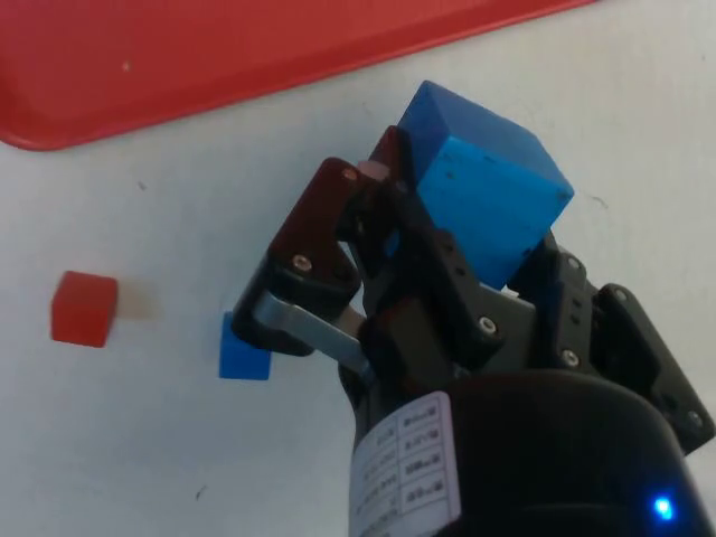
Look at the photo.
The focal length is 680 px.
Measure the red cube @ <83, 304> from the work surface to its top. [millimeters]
It's 29 mm tall.
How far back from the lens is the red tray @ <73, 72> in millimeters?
Roughly 326 mm from the viewpoint.
